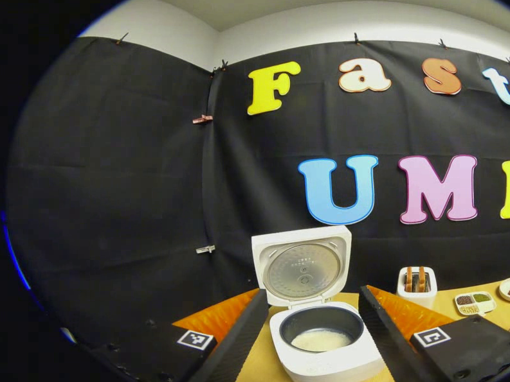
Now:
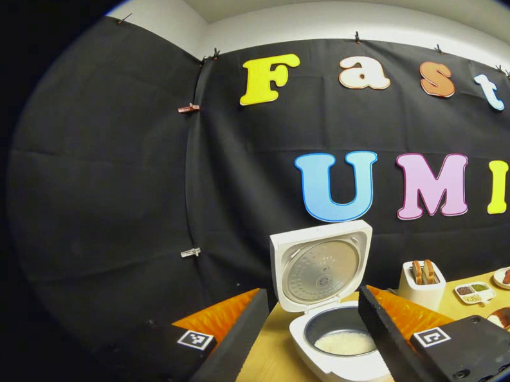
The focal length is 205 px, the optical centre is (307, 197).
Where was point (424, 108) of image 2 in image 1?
[428, 108]
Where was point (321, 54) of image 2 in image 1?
[321, 60]
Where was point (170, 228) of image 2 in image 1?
[187, 228]
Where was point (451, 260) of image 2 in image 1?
[457, 267]
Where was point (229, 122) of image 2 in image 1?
[239, 131]
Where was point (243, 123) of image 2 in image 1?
[251, 131]
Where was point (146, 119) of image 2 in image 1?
[162, 132]
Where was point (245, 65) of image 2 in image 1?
[251, 75]
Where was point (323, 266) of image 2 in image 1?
[302, 266]
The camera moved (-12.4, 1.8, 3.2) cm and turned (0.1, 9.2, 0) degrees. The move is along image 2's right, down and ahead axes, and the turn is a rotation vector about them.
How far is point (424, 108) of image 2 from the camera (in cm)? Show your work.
In image 1: (428, 108)
Lens distortion: too large to triangulate
Estimated depth ≈ 73.7 cm
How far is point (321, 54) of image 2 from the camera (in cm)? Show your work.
In image 1: (321, 60)
Lens distortion: too large to triangulate
Estimated depth ≈ 77.7 cm
